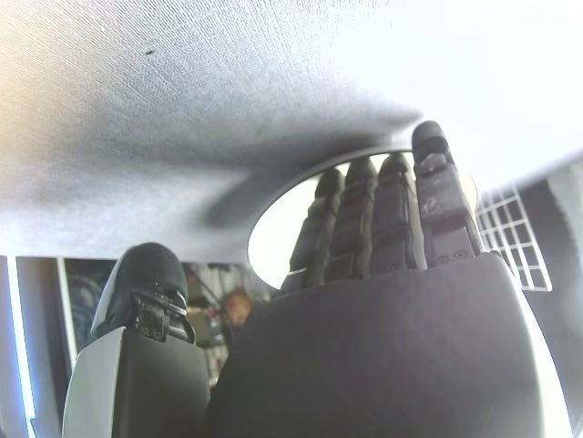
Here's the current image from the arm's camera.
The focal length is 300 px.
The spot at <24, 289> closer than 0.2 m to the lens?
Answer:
No.
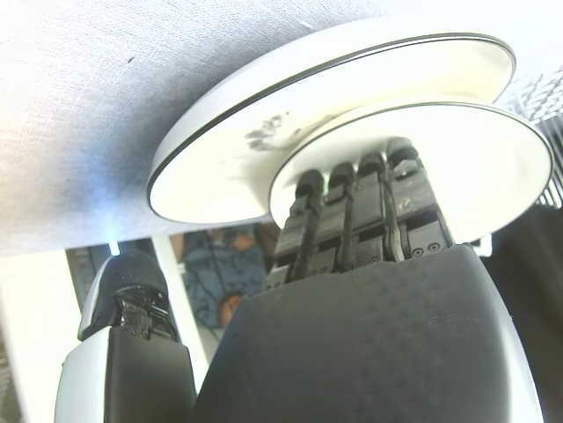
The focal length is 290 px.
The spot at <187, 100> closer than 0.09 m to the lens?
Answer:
No.
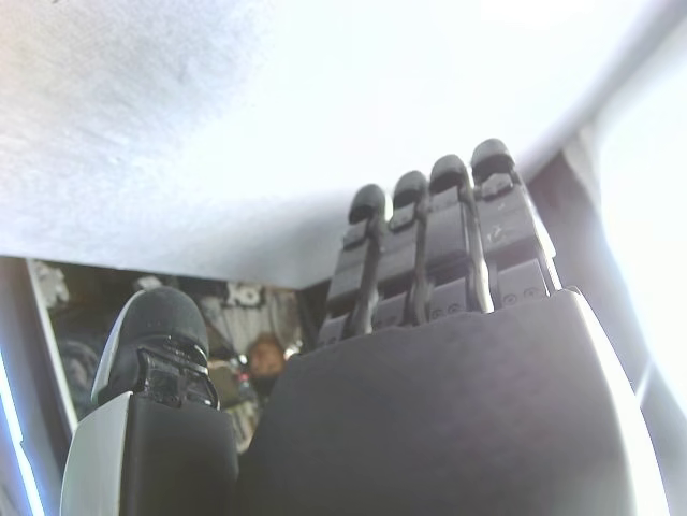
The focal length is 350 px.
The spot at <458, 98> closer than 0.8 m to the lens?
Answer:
Yes.
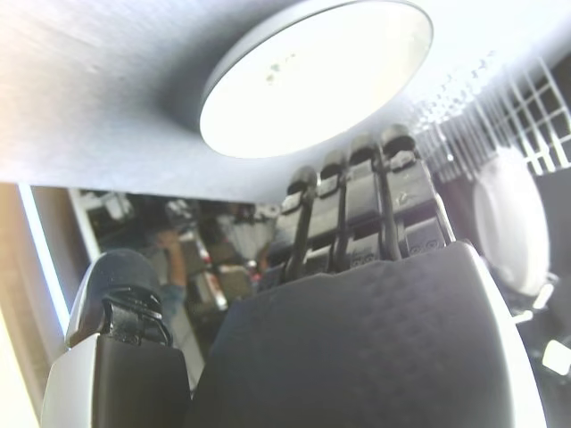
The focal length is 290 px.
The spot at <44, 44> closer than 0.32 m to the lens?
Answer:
Yes.
